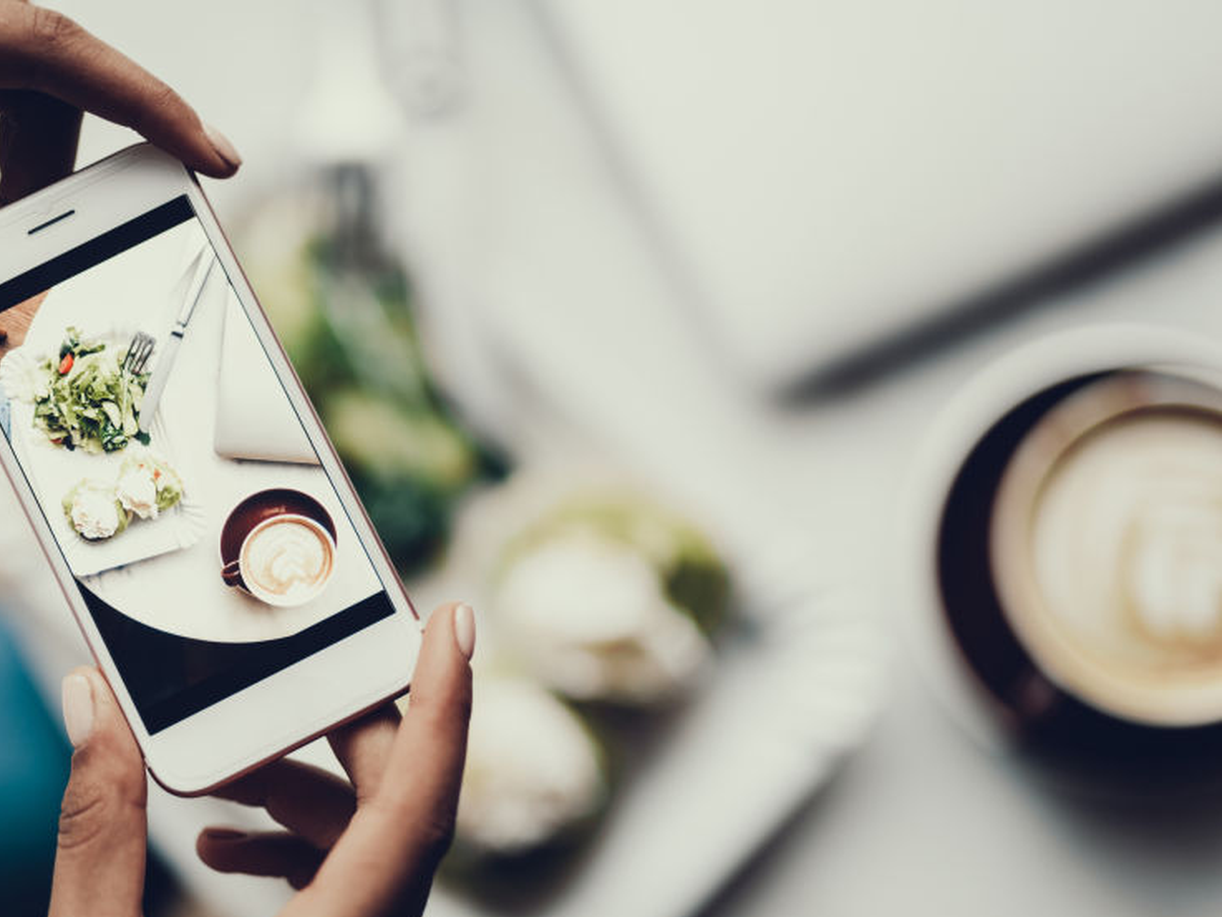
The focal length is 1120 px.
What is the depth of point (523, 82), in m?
0.34
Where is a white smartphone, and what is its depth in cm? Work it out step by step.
Location: (158, 480)
Endpoints: (33, 196), (302, 743)
Apparent span = sqrt((302 - 33)^2 + (743 - 196)^2) = 610 px
True span: about 13.6 cm
Distance from the camera = focal length * true span / apparent span = 1120 * 13.6 / 610 = 25.0 cm
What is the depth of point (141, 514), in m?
0.25
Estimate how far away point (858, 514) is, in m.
0.32
